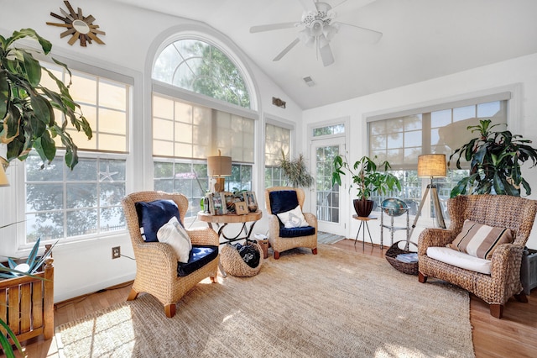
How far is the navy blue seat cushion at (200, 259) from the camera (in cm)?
225.6
